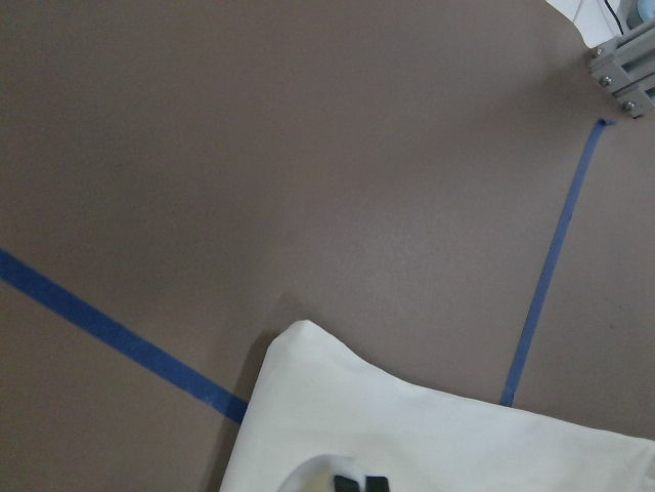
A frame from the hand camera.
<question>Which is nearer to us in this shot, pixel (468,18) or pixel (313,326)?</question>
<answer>pixel (313,326)</answer>
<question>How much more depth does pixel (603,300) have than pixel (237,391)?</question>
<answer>0.13 m</answer>
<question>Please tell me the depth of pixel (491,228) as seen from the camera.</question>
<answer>0.33 m</answer>
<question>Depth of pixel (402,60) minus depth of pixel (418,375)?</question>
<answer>0.05 m</answer>
